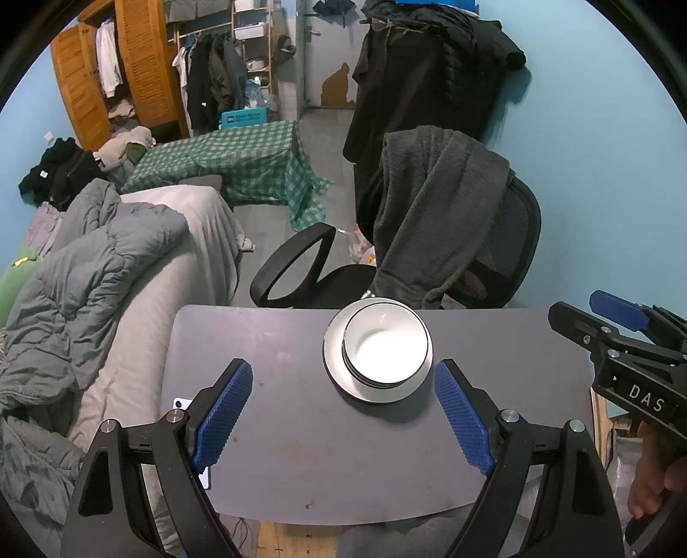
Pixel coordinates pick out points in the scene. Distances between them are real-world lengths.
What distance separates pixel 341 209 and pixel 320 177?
0.307m

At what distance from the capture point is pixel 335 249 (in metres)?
1.292

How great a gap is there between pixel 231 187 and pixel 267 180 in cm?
21.2

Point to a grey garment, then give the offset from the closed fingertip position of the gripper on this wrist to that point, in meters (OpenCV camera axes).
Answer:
(433,205), offset (0.185, -0.202, 0.364)

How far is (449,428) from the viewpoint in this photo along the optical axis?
0.344m

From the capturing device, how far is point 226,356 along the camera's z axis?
0.380 meters

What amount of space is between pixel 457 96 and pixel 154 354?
119.3cm

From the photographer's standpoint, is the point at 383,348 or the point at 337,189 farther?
the point at 337,189

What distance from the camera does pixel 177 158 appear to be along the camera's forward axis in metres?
1.141

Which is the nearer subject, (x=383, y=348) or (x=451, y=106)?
(x=383, y=348)

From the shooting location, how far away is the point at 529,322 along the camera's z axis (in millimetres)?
445

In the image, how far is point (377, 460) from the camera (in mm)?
318

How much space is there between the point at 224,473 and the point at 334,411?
195mm

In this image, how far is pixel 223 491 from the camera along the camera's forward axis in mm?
271

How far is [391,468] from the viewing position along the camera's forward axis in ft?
1.023

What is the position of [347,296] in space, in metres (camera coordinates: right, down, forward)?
(0.012, 0.020, 0.668)

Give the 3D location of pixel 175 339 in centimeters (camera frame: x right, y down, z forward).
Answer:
(-28.2, 8.6, 37.9)

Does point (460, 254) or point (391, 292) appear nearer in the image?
point (460, 254)

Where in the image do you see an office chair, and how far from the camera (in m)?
(506, 240), 0.456 m
